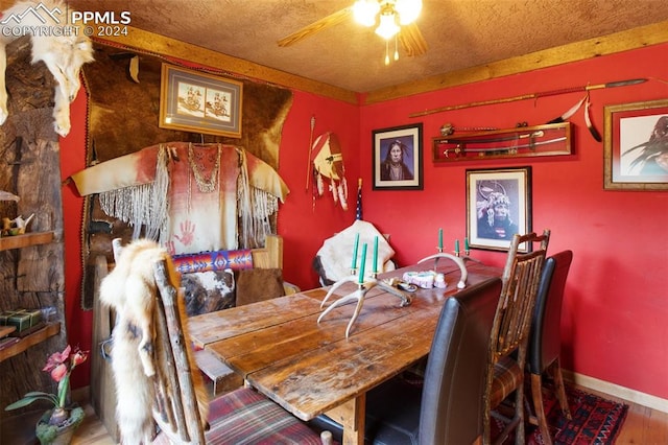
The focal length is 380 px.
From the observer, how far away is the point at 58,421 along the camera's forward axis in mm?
1846

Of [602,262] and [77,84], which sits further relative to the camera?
[602,262]

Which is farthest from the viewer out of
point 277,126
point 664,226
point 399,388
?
point 277,126

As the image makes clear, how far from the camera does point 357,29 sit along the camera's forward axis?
2.30 m

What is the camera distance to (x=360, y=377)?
109cm

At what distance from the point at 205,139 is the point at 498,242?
232 cm

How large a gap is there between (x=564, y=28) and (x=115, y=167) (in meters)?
2.85

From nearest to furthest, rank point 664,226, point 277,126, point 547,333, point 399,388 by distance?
point 399,388 → point 547,333 → point 664,226 → point 277,126

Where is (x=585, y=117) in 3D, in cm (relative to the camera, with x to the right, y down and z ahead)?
(166, -69, 250)

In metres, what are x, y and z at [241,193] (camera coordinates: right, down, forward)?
(-0.69, -0.21, 2.83)

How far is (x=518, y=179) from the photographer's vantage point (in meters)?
2.80

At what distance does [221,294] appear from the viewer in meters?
2.41

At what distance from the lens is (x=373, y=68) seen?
3012 mm

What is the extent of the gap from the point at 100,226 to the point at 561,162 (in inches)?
119

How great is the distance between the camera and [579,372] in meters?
2.57

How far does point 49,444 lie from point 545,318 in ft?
8.10

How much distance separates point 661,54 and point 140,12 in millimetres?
3029

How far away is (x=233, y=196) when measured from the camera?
2764 millimetres

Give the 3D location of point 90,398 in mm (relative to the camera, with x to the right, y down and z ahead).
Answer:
(-1454, 1049, 2256)

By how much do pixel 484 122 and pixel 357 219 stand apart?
1459 mm

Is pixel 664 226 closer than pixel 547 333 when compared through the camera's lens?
No

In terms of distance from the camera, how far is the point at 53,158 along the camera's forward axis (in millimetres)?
1976

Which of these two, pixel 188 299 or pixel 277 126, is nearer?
pixel 188 299
